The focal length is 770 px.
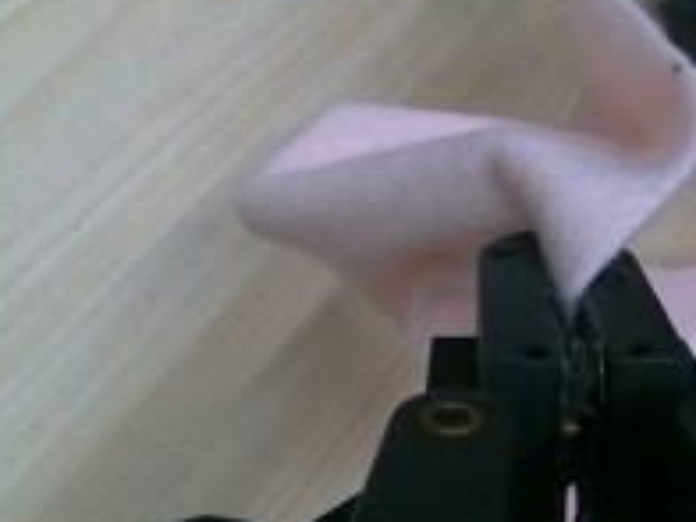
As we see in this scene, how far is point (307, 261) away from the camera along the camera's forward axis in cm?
18.7

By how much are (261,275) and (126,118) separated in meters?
0.05

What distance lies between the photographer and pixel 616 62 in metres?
0.12

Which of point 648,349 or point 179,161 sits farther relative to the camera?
point 179,161

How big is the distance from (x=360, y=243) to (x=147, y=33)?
0.291ft

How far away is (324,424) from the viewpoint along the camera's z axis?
0.17 m

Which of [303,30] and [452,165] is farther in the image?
[303,30]

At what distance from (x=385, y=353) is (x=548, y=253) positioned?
0.09m

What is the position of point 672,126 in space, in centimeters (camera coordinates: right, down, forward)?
(4.8, -2.0, 10.7)

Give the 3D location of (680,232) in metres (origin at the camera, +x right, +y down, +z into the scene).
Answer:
(0.093, -0.008, 0.205)

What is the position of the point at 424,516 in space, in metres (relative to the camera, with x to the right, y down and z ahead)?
(0.006, 0.020, 0.060)

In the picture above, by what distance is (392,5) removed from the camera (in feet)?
0.71

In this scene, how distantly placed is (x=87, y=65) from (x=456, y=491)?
6.43 inches

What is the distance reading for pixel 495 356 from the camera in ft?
0.26

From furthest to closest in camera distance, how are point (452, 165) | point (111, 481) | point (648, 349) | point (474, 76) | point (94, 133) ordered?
1. point (474, 76)
2. point (94, 133)
3. point (111, 481)
4. point (452, 165)
5. point (648, 349)

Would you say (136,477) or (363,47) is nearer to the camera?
(136,477)

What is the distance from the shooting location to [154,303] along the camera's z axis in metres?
0.18

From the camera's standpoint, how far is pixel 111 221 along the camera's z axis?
0.18 meters

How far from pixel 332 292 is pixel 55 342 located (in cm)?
5.9

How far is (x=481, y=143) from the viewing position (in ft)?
0.39

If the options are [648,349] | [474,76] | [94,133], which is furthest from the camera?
[474,76]

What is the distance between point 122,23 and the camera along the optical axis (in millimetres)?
201
